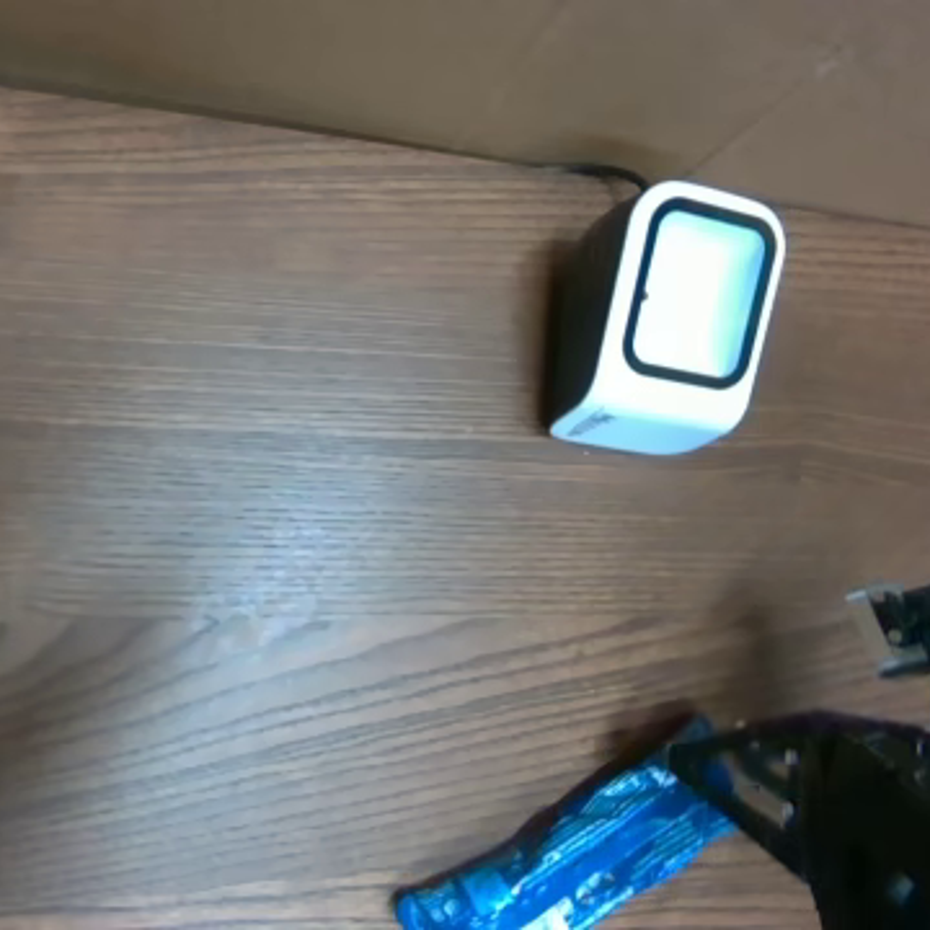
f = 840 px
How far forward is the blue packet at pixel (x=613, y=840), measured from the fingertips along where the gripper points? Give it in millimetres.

The blue packet at pixel (x=613, y=840) is 221 mm ahead.

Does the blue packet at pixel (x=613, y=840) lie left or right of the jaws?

Right!

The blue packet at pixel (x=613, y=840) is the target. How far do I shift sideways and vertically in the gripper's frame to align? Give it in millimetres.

To center the blue packet at pixel (x=613, y=840) on the tool axis, the gripper moves 131 mm to the right and 278 mm down.

